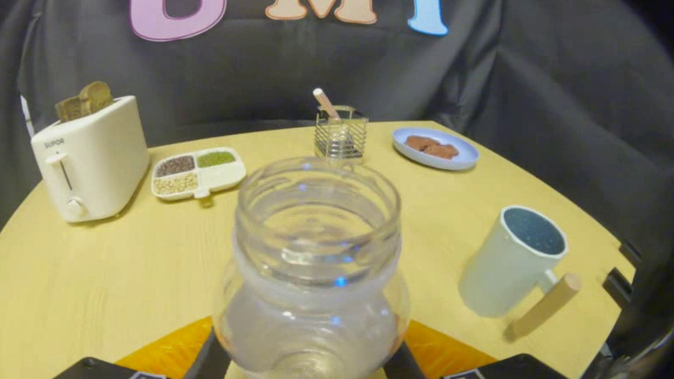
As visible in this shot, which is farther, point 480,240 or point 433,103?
point 433,103

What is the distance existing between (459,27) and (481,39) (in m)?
0.157

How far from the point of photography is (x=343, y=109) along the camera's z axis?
504 millimetres

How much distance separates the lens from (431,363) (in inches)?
3.37

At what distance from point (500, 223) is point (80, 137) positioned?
45.4cm

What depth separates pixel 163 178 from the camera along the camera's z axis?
0.369 meters

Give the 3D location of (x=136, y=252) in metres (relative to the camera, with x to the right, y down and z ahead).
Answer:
(-0.226, 0.078, 0.248)

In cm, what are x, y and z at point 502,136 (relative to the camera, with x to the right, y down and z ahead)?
(73.8, -28.4, 106.1)

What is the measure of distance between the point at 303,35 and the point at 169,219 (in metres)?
0.641

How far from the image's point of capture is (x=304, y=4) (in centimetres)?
59.1

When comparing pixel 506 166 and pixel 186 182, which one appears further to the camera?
pixel 506 166

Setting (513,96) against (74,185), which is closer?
(74,185)

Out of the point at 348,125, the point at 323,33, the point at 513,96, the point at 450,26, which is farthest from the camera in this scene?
the point at 513,96

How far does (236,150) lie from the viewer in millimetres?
509

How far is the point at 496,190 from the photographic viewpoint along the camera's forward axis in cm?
47.9

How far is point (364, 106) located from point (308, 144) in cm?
38.0

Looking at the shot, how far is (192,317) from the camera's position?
192mm

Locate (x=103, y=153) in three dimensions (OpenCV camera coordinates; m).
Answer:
(-0.290, -0.061, 0.255)

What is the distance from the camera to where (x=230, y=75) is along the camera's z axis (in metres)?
0.632

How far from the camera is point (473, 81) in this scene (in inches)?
38.55

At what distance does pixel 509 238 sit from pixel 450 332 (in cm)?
11.3

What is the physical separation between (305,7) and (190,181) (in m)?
0.621

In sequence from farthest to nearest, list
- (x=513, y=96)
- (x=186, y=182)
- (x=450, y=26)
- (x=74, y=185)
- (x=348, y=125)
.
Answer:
1. (x=513, y=96)
2. (x=450, y=26)
3. (x=348, y=125)
4. (x=186, y=182)
5. (x=74, y=185)
